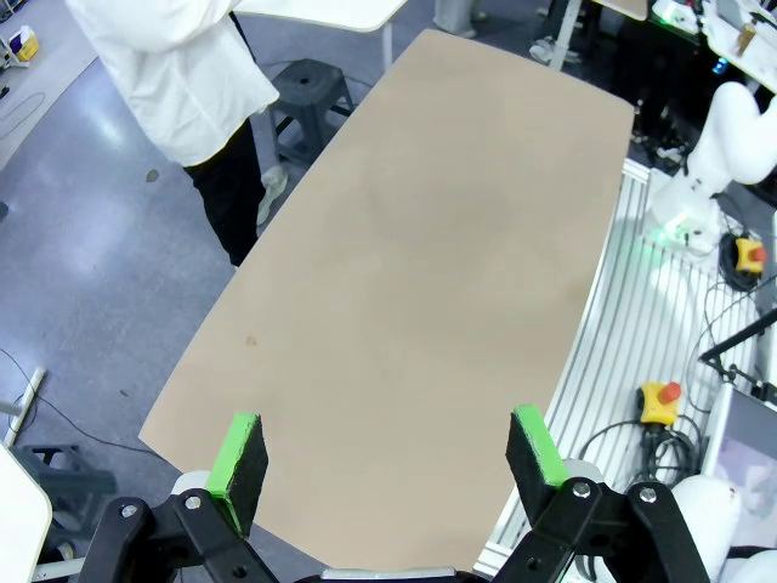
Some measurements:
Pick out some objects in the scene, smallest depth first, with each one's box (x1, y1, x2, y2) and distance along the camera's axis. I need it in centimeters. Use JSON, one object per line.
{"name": "white table", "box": [475, 159, 758, 577], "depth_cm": 87.0}
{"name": "gray plastic stool", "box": [11, 446, 117, 543], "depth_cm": 123.5}
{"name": "gray plastic stool", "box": [271, 60, 353, 164], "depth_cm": 161.4}

